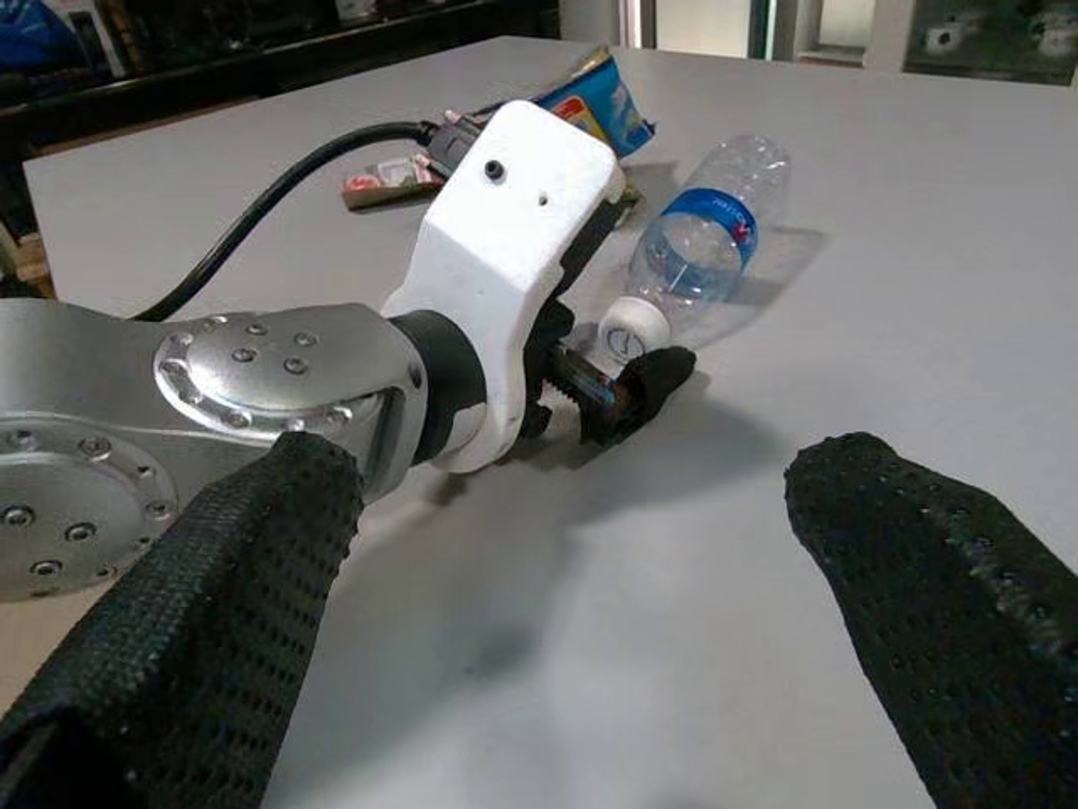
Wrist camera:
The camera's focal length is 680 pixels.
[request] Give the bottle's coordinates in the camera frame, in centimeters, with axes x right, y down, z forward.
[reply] (7.2, -6.8, 33.0)
